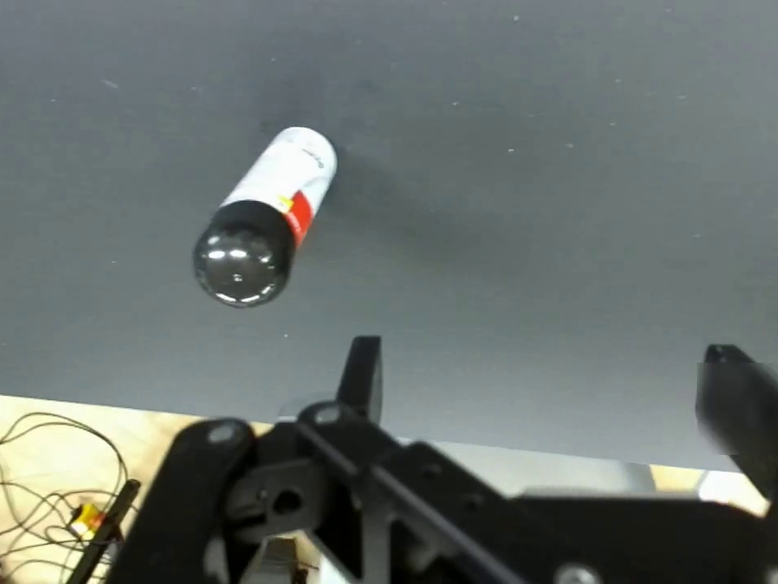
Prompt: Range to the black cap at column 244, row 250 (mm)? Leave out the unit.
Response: 318

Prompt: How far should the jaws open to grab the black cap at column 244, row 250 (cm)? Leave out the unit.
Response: 5.1

